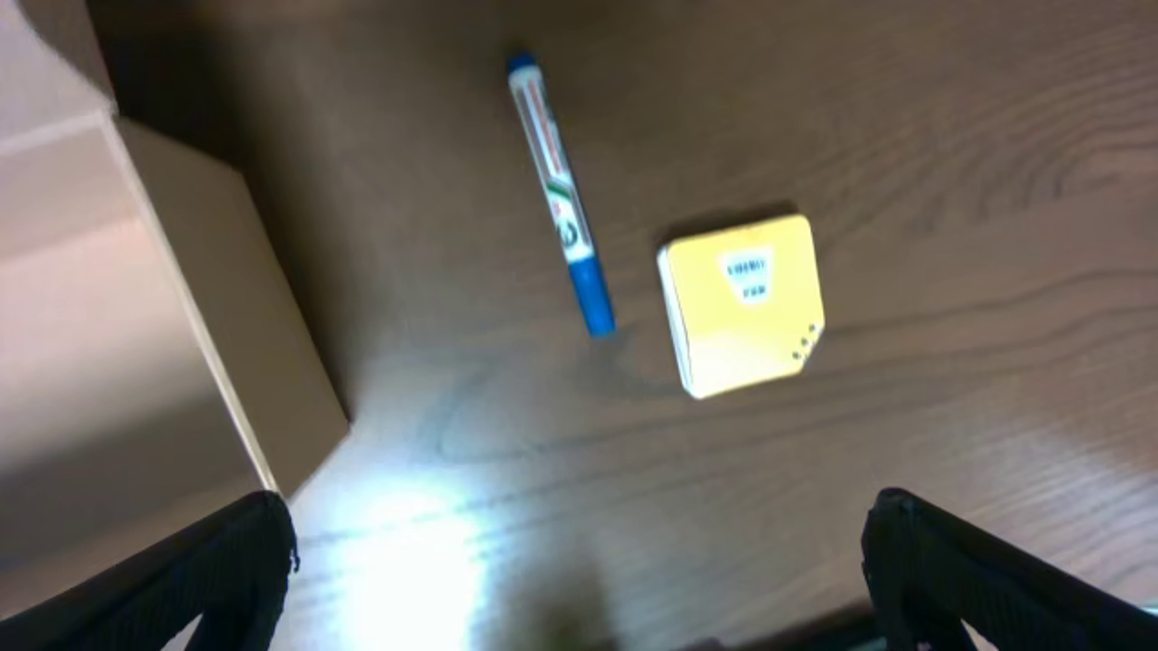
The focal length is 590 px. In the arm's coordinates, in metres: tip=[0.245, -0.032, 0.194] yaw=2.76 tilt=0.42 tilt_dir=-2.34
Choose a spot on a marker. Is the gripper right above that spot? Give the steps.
Marker: pixel (525, 75)
Where the gripper would land: (507, 372)
Error right in the image ~ 0.007 m
Error up in the image ~ 0.142 m
Image right, in the arm's axes = (cos(yaw), sin(yaw)) = (cos(2.76), sin(2.76)) = (-0.928, 0.372)
Image up, in the arm's axes = (-sin(yaw), cos(yaw)) = (-0.372, -0.928)
Move = error right * image right + error up * image up = 0.007 * (-0.928, 0.372) + 0.142 * (-0.372, -0.928) = (-0.059, -0.129) m
New position = tip + move = (0.245, -0.032) + (-0.059, -0.129) = (0.186, -0.161) m
Distance to move = sqrt((-0.059)**2 + (-0.129)**2) = 0.142 m
Lined up (within 0.02 m)? 0.142 >= 0.02, so no
